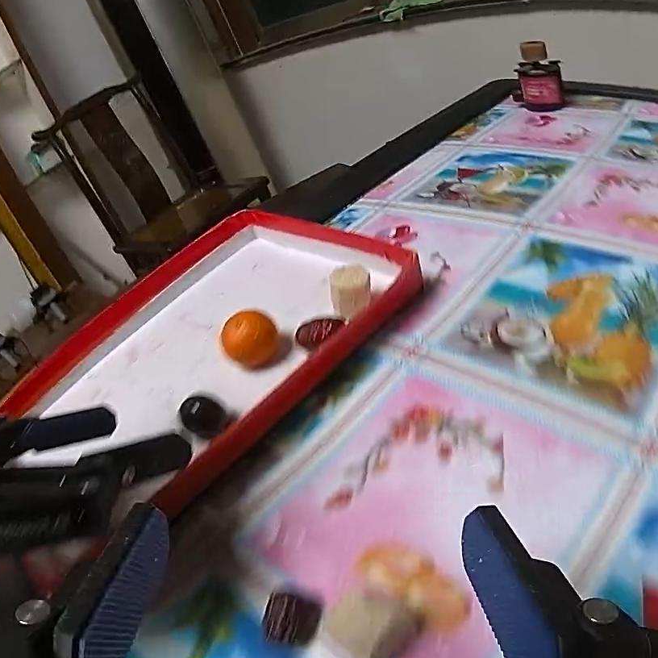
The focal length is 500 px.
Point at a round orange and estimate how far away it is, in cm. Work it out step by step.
Pixel: (250, 337)
Edge pixels: (226, 322), (275, 354)
Apparent span = √((275 - 226)² + (354 - 322)²) = 59 px
Actual span ≈ 3.7 cm
Depth = focal length · actual span / apparent span = 500 · 3.7 / 59 = 31.4 cm
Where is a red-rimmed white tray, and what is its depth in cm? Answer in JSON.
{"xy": [152, 351], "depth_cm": 37.3}
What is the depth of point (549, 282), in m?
0.287
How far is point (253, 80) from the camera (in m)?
1.821
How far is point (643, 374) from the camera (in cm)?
21.2
